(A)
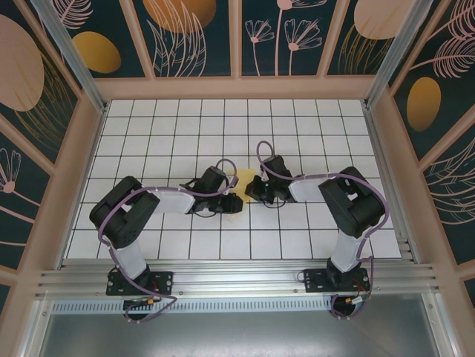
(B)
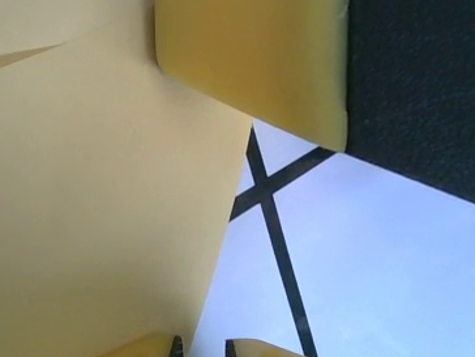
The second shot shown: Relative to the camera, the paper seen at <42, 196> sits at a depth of 0.077 m.
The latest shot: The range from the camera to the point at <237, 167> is 0.104 m.
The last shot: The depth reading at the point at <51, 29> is 0.077 m.
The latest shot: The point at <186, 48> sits 0.082 m from the camera.
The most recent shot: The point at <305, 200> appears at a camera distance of 0.119 m.
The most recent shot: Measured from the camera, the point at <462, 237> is 0.170 m away.
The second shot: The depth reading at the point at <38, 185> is 0.077 m.
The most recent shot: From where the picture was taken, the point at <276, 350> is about 0.085 m away.
